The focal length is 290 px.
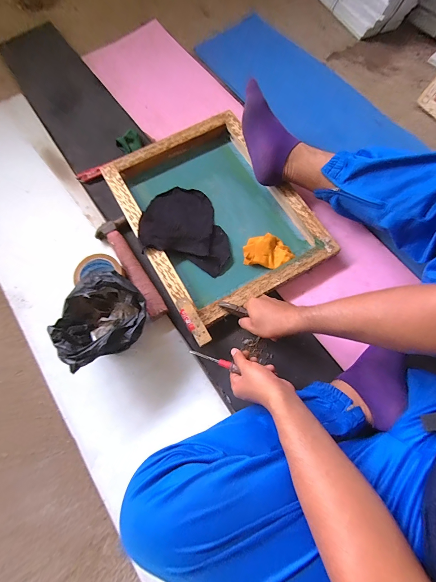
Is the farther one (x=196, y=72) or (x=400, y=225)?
(x=196, y=72)

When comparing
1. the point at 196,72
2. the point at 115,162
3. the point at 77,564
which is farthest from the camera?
the point at 196,72

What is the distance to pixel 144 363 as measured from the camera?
60.2 centimetres

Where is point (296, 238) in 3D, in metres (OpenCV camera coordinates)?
(0.185, -0.125, 0.679)

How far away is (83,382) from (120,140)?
586 mm

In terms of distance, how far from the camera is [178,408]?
58.1 centimetres

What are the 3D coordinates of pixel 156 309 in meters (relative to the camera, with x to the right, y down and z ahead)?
(-0.128, 0.038, 0.598)

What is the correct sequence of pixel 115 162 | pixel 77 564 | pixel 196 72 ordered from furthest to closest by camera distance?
pixel 196 72
pixel 115 162
pixel 77 564

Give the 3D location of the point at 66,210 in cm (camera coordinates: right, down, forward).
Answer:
(-36.9, -19.6, 70.2)

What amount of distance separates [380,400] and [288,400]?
0.175 meters

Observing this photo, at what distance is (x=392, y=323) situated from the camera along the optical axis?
38.2cm

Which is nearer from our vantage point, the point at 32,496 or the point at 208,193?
the point at 32,496

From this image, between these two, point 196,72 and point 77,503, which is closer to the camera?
point 77,503

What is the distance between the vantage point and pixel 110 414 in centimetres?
56.7

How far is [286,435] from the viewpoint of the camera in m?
0.414

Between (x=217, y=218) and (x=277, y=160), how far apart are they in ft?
0.610

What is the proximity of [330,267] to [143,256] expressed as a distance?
1.374ft

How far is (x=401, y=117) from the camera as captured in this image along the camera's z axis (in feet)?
2.692

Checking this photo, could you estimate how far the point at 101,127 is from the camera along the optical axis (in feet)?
2.537

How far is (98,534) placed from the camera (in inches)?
20.35

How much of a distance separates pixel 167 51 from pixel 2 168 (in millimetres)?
568

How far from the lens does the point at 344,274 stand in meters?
0.644

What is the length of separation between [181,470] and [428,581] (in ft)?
0.945
